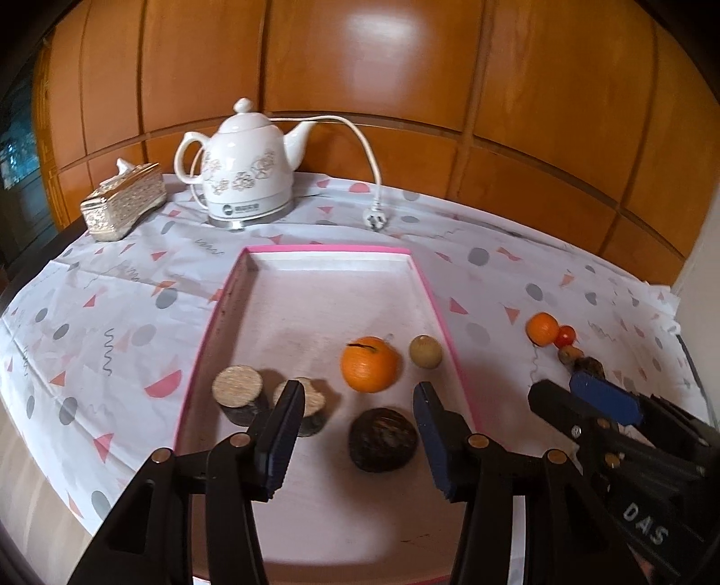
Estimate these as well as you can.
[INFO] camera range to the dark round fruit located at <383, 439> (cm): 14.8
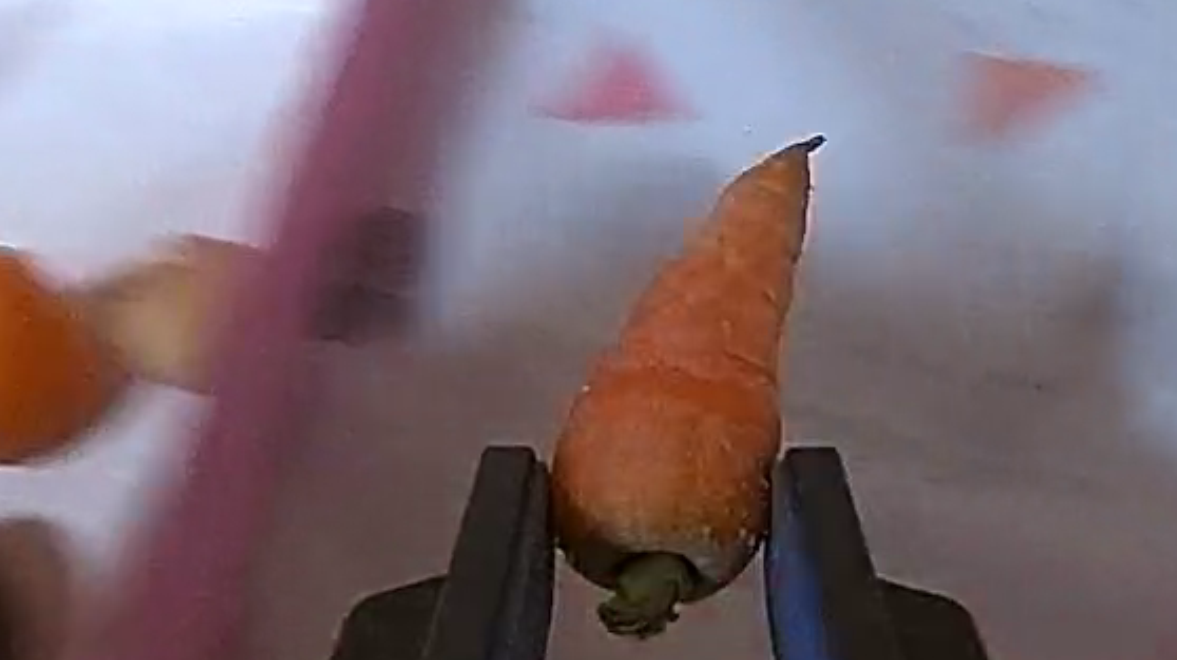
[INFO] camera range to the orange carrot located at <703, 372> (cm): 12.0
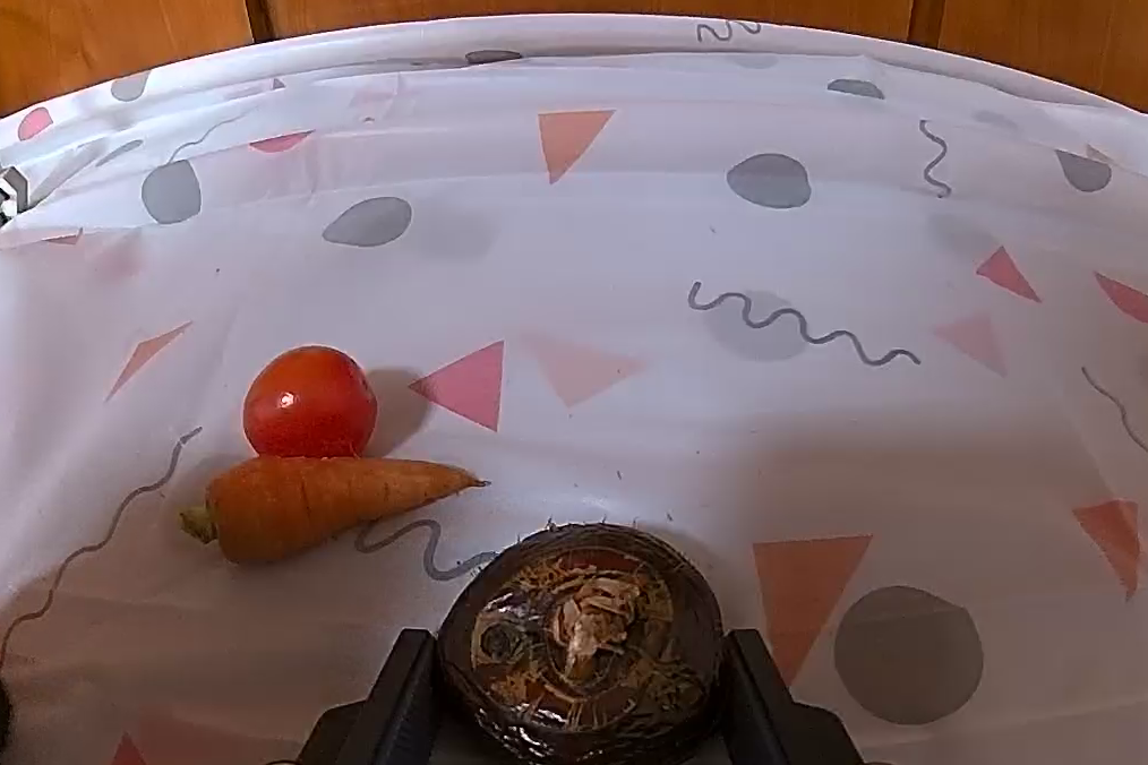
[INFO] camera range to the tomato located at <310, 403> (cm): 14.0
